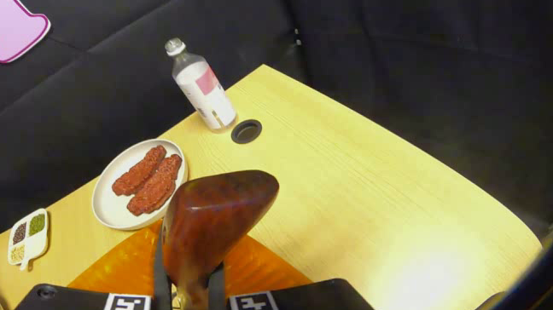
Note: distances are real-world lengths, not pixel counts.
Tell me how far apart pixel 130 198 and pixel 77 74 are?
331 mm

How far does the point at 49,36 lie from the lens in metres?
0.36

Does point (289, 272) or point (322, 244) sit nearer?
point (289, 272)

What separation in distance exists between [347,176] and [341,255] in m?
0.12

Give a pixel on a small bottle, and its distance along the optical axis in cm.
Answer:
[201, 87], 40.7 cm

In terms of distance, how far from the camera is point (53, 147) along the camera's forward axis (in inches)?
19.27

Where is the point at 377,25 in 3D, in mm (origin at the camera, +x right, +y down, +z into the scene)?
(281, -337, 586)

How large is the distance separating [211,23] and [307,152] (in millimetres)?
461

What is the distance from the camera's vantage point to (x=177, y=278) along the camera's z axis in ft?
0.29

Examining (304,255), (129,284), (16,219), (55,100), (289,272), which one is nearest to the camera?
(129,284)

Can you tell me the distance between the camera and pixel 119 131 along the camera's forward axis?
23.13 inches

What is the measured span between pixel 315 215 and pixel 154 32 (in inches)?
21.32

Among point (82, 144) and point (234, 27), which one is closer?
point (82, 144)

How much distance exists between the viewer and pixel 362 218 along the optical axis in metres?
0.32

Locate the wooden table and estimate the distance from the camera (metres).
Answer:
(372,198), 0.330 metres

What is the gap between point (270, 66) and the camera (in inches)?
31.71

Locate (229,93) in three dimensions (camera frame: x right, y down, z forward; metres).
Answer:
(-0.097, -0.149, 0.563)

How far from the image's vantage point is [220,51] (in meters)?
0.66

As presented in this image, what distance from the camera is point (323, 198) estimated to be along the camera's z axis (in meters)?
0.35

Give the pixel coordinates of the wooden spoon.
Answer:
[214,215]
